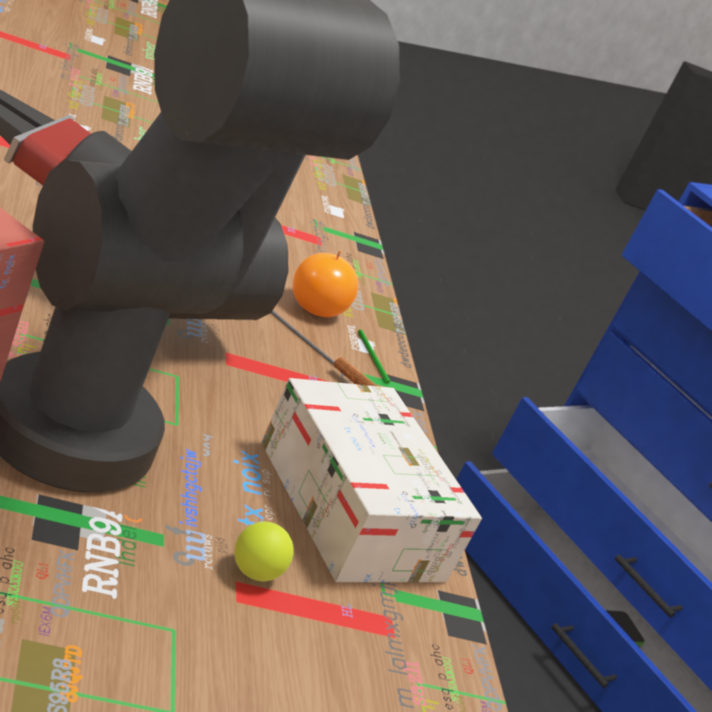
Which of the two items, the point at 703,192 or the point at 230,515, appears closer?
the point at 230,515

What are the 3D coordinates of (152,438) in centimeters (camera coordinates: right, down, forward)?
(-14.3, 5.8, 92.9)

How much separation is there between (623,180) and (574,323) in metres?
1.16

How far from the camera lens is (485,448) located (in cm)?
247.0

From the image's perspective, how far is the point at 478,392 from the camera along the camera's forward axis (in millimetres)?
2650

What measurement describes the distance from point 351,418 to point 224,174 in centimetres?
28.2

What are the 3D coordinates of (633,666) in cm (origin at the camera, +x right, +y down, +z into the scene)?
(39.4, 44.1, 188.5)

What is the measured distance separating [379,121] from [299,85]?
6.3 centimetres

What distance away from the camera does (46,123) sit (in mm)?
1109

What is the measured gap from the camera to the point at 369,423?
100.2cm

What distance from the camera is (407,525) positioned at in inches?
36.38

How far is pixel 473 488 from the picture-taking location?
2.13 m

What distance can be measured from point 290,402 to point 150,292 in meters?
0.20

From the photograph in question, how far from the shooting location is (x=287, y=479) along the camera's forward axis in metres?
1.00

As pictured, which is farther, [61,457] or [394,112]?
[394,112]

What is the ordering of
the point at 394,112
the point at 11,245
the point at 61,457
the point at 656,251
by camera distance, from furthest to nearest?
the point at 394,112 > the point at 656,251 > the point at 61,457 > the point at 11,245

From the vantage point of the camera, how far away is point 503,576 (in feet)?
6.82
